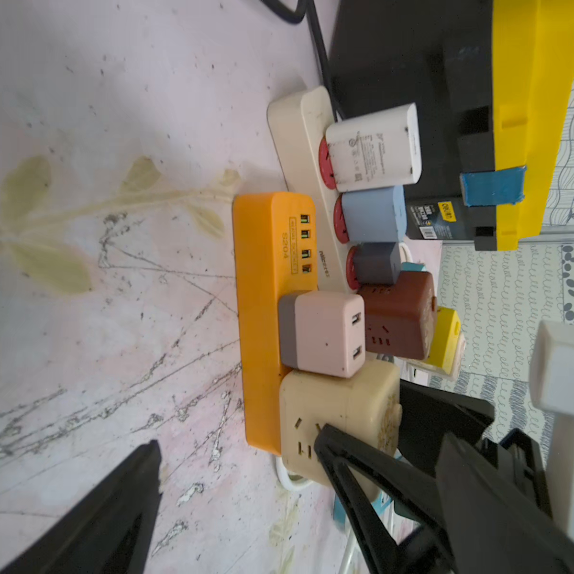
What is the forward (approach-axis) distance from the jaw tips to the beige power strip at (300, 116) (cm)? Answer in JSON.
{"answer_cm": 17.4}

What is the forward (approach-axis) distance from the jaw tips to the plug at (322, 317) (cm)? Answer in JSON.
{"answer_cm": 8.3}

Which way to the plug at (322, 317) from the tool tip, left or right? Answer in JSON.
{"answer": "right"}

